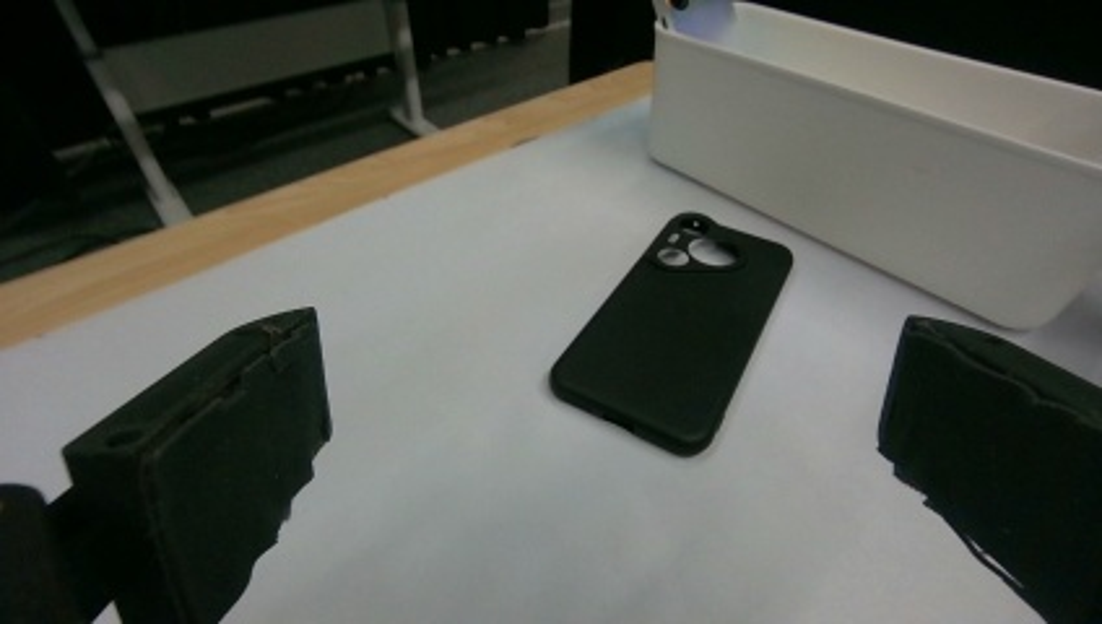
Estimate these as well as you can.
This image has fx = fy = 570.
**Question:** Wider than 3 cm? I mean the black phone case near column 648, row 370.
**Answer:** yes

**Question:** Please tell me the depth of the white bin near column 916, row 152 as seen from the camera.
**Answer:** 28.1 cm

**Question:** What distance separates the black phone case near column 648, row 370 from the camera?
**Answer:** 25.9 cm

